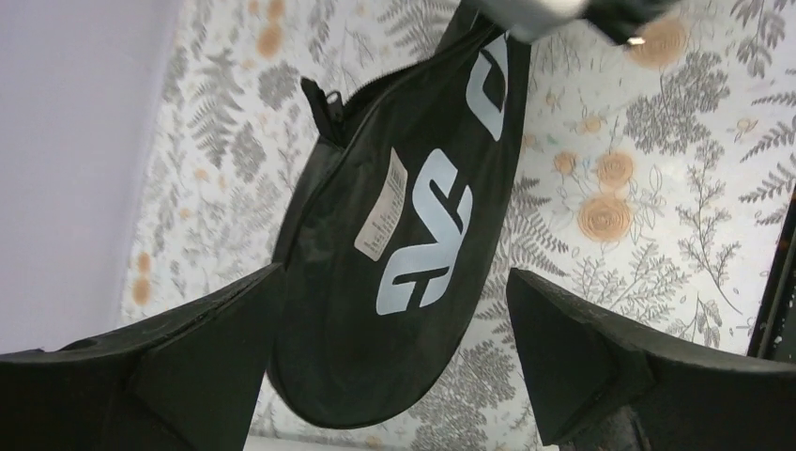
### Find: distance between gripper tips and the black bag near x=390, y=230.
It measures 7.9 cm.

